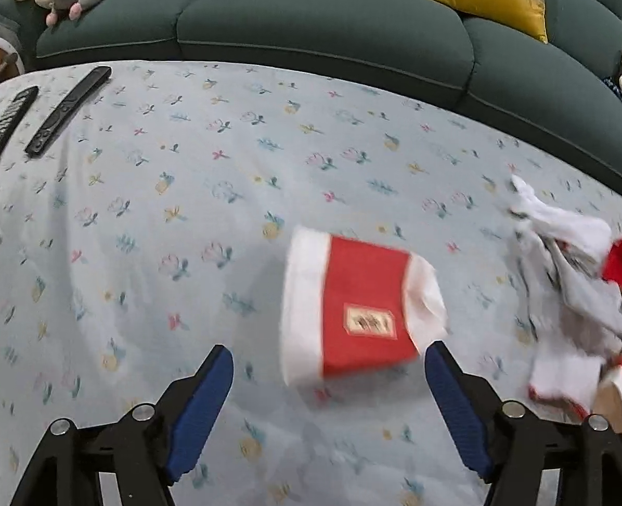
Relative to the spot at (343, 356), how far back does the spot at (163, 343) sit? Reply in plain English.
Something like 2.7 cm.
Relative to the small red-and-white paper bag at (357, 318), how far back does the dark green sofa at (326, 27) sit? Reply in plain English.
Something like 40.3 cm.
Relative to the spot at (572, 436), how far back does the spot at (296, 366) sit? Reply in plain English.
Something like 8.6 cm.
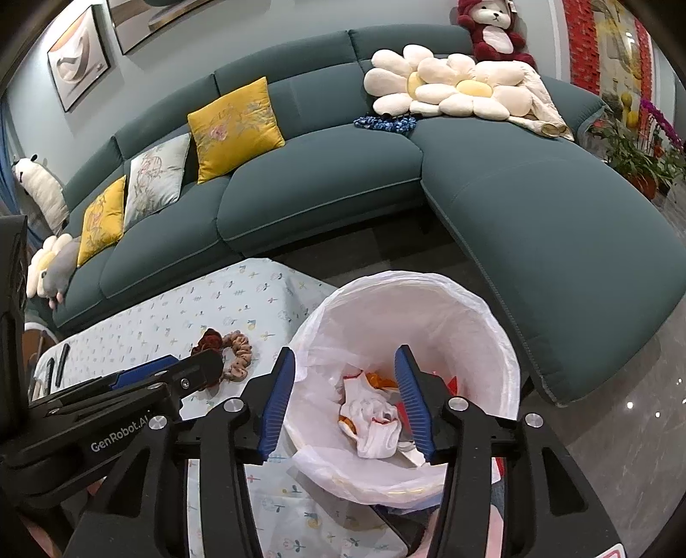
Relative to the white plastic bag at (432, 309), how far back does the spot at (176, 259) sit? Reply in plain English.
Something like 47.6 cm.
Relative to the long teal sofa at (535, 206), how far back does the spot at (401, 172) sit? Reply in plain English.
Something like 31.3 cm.
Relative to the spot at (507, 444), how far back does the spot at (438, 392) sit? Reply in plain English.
Something like 2.6 cm.
